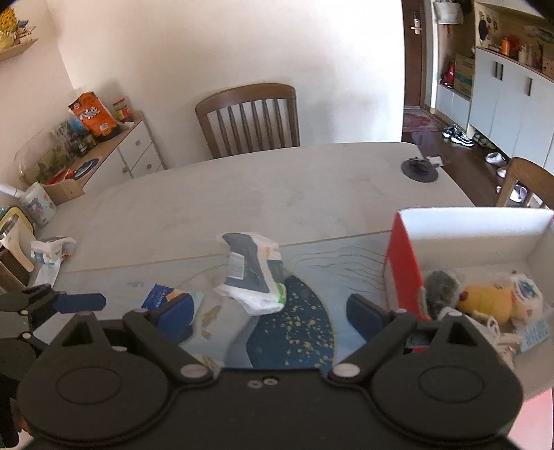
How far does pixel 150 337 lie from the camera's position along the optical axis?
7.1 cm

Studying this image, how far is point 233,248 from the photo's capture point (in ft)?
0.980

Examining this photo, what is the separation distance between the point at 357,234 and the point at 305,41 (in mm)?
967

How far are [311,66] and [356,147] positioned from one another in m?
0.684

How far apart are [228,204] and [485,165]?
7.572 feet

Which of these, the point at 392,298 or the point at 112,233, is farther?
the point at 112,233

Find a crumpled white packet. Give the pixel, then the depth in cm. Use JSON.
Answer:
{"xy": [52, 249], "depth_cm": 40.0}

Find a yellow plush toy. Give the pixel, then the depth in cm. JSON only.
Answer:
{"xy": [485, 301], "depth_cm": 21.2}

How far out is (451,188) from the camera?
41.0 cm

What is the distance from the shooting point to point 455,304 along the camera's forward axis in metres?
0.241

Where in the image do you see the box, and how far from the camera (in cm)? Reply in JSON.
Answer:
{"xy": [485, 235], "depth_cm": 24.6}

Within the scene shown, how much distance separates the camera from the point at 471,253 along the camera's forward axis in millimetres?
272

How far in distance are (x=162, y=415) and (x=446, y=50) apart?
3167 millimetres

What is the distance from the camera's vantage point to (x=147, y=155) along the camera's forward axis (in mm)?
1110

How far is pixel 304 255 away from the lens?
367 millimetres

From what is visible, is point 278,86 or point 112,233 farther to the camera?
point 278,86

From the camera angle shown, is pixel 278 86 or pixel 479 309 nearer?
pixel 479 309

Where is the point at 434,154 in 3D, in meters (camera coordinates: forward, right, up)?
(1.787, 1.384, 0.697)

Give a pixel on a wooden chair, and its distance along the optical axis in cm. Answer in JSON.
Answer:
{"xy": [249, 117], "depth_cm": 112.1}

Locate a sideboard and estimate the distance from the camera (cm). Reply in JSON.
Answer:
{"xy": [135, 145], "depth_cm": 99.9}

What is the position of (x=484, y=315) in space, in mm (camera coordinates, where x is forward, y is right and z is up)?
(206, 240, -88)

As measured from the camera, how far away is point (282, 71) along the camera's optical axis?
973 millimetres
